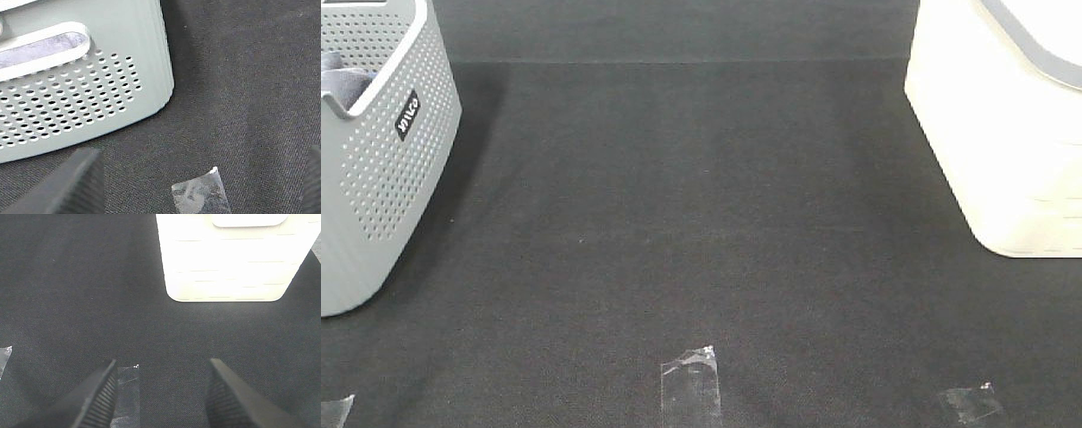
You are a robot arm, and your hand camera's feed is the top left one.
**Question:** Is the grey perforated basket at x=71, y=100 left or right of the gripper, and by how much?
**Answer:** left 10.9 centimetres

